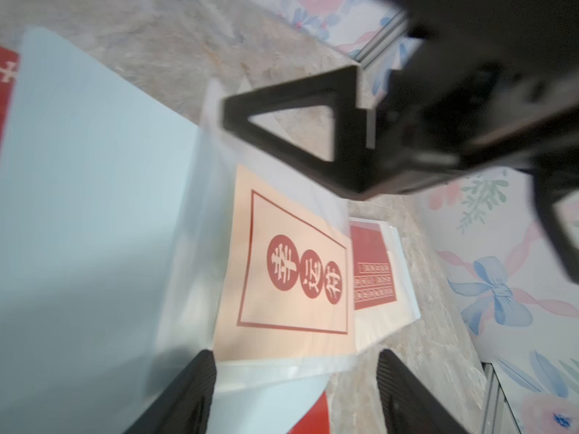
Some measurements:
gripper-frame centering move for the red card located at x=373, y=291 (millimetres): right: 95, then down: 121
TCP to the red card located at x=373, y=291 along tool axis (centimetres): 17.0
